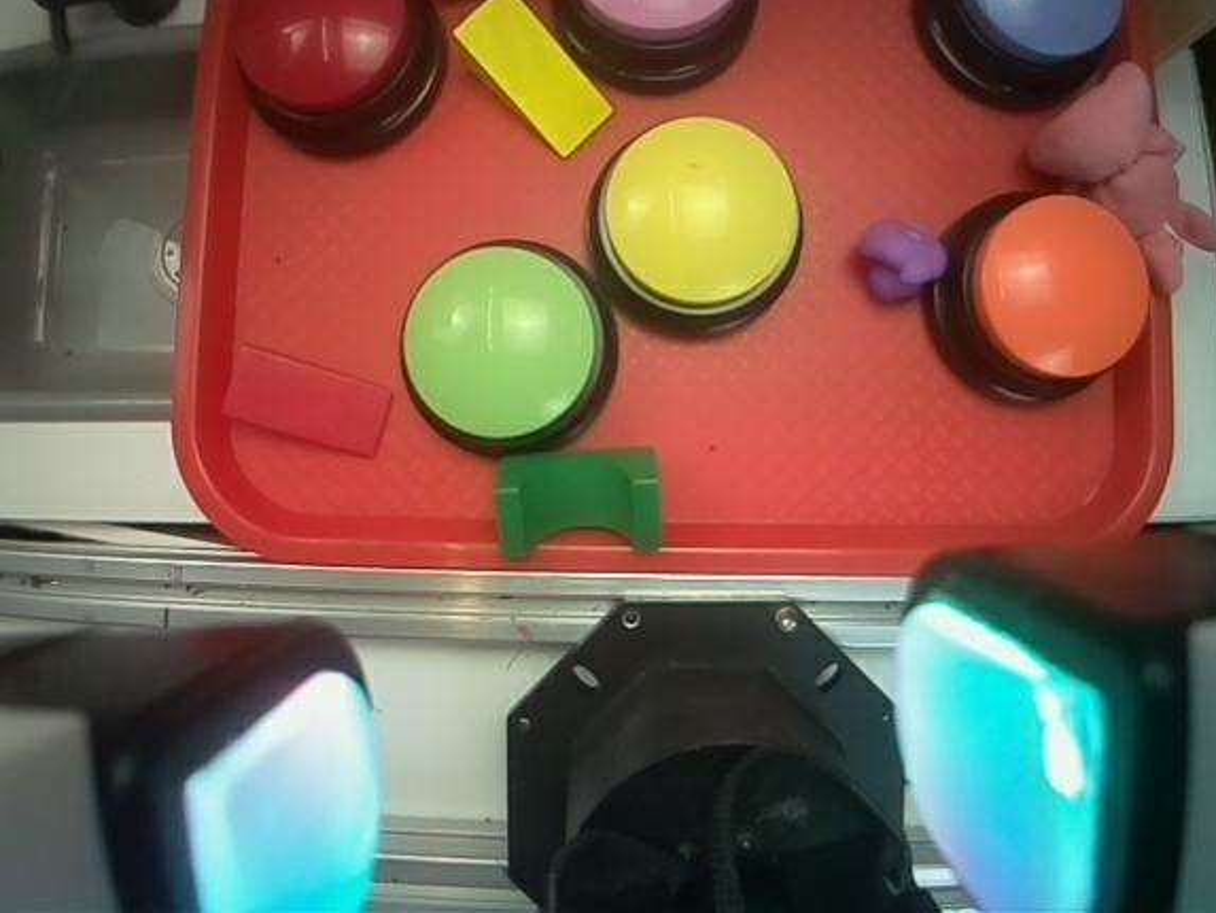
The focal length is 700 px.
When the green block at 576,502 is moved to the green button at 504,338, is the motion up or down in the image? Up.
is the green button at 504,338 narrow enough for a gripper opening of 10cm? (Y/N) Y.
